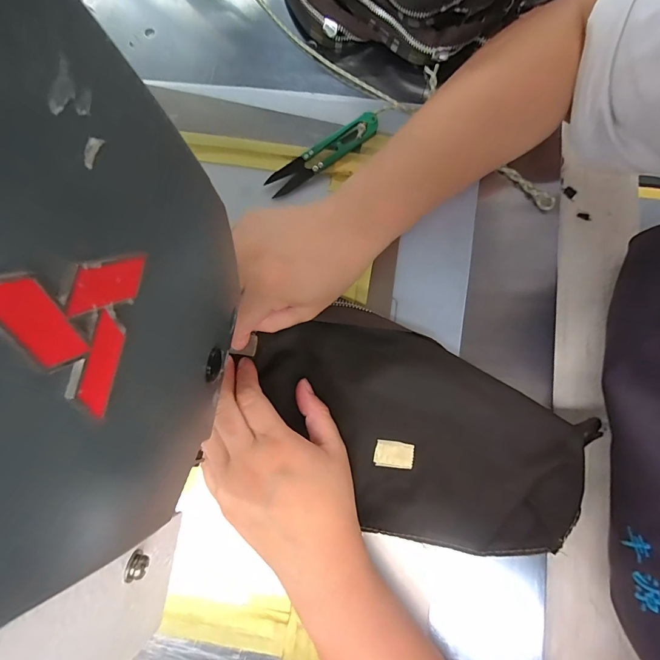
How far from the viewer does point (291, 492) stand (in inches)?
8.50

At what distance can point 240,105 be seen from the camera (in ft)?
1.079

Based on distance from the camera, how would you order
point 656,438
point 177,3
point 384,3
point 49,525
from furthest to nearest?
point 177,3, point 384,3, point 656,438, point 49,525

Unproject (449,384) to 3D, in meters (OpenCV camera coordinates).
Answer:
(0.080, 0.036, 0.249)

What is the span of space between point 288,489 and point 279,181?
23.6cm

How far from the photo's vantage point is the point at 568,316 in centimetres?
29.0

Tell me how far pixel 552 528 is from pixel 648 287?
16.5cm

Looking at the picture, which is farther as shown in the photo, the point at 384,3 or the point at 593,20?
the point at 384,3

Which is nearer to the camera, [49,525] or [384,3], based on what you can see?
[49,525]

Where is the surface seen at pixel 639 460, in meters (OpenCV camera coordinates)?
(0.173, 0.073, 0.210)

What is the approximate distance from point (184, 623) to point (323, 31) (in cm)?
47.2

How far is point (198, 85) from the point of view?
333 millimetres

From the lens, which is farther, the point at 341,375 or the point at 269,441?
the point at 341,375

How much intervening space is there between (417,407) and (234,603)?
178mm

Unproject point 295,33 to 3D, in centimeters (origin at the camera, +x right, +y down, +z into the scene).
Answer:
(-3.2, -27.5, 34.6)

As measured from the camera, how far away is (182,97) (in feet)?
1.084

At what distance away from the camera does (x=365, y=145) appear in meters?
0.313

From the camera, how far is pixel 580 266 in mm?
300

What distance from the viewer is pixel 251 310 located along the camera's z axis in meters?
0.229

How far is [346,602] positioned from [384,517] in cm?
6.2

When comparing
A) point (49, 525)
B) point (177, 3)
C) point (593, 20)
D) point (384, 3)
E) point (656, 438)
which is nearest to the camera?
point (49, 525)

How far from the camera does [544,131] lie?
277 millimetres

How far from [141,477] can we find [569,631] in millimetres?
298
